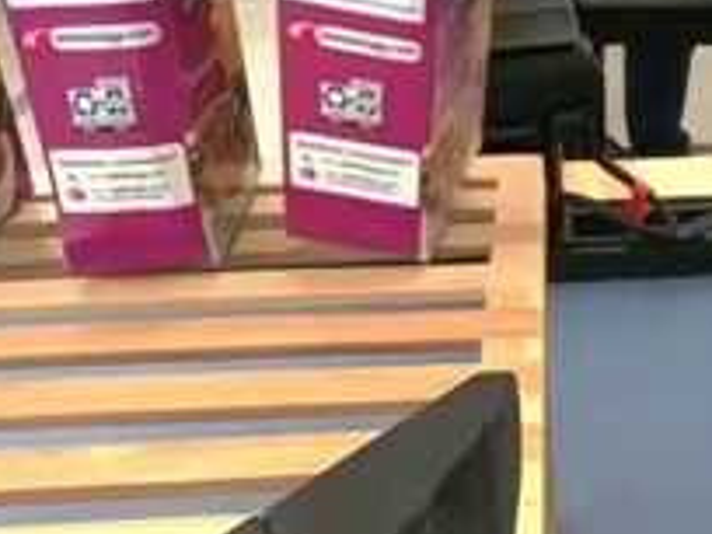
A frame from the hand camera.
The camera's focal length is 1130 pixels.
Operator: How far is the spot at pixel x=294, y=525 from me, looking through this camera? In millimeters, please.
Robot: 77 mm
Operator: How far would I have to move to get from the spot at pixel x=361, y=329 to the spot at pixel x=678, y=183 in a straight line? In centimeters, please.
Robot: 47.0 cm
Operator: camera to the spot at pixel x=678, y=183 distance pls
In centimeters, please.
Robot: 72.3 cm
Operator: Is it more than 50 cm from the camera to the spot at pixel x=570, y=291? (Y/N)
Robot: Y
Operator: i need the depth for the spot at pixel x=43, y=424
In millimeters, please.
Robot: 291 mm
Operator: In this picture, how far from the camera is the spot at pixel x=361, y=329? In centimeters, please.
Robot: 30.8 cm
